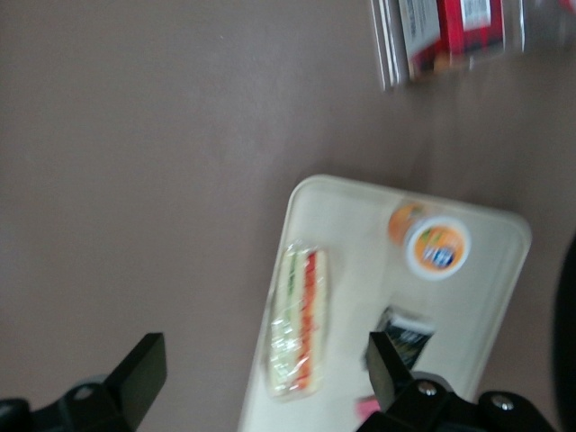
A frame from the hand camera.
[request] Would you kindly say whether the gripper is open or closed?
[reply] It is open.
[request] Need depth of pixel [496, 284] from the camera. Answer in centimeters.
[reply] 39.0 centimetres.
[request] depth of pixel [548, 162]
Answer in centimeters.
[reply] 36.0 centimetres.
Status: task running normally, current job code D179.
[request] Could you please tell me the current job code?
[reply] D179
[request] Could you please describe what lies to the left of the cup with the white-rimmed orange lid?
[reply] A long item in clear wrapping, with white, green and red stripes, lies to the left of the cup.
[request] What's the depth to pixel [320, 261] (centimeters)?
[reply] 38.1 centimetres.
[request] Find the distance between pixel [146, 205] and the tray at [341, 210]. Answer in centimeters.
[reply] 21.5 centimetres.
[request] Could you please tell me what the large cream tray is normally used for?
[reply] It is normally used for holding or carrying items such as food.
